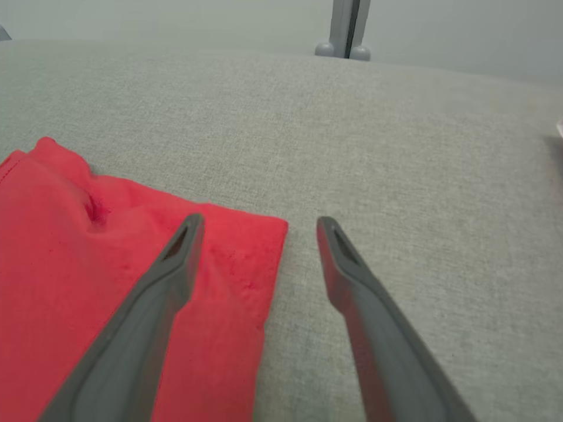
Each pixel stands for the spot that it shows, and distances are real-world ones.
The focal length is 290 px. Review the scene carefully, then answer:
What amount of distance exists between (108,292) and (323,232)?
0.395 ft

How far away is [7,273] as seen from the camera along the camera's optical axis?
153 mm

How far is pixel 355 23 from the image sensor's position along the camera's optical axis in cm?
53.8

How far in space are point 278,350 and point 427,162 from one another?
6.63 inches

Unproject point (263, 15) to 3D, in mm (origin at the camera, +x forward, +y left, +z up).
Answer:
(559, 36, 390)

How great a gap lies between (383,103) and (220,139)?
0.494 ft

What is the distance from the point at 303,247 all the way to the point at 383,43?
53.4 centimetres

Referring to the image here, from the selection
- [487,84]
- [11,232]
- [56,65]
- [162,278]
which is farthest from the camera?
[56,65]

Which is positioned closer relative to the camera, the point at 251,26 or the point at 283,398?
the point at 283,398

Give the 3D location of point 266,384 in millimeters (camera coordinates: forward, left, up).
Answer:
(139, 7, -84)

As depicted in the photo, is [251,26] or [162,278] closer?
[162,278]

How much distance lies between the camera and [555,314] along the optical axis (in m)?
0.156

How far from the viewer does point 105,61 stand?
33.1 cm

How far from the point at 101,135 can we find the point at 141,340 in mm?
236

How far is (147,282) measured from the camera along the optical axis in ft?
0.242

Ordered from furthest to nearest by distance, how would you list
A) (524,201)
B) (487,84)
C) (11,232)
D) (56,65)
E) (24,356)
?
(56,65) > (487,84) > (524,201) > (11,232) > (24,356)

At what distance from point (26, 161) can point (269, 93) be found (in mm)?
202

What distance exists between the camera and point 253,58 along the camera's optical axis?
0.331 metres

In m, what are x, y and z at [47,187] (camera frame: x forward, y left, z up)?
(0.168, 0.146, 0.015)

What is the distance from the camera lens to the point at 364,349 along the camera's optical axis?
6.7 cm

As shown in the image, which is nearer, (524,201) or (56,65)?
(524,201)

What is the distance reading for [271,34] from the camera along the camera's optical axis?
584 mm

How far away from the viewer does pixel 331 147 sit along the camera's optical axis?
22.6cm
